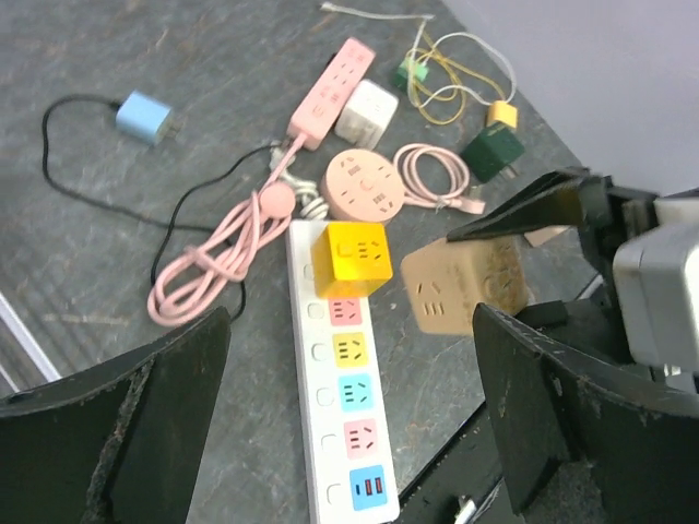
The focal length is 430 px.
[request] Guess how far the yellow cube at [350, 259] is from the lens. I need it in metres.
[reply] 0.397 m.
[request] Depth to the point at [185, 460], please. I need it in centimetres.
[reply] 11.0 cm.
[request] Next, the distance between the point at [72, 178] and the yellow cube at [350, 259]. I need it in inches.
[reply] 11.5 in.
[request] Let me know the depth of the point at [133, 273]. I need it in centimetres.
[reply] 41.2 cm.
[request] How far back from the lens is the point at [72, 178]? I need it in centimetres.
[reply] 42.5 cm.
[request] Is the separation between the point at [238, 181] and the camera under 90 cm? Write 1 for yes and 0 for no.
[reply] 1
